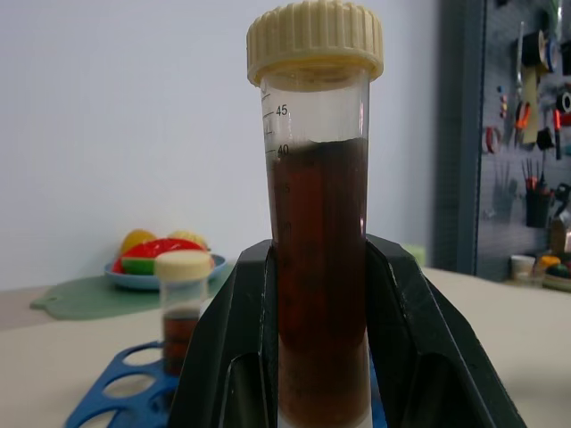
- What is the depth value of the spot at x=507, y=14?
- 114.9 cm
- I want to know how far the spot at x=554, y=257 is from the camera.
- 122.6 cm
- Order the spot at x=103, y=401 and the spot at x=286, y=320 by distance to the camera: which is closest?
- the spot at x=286, y=320
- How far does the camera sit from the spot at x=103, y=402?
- 19.2 cm
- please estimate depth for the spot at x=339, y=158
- 8.0 cm
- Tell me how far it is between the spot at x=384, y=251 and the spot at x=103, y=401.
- 19.0 cm
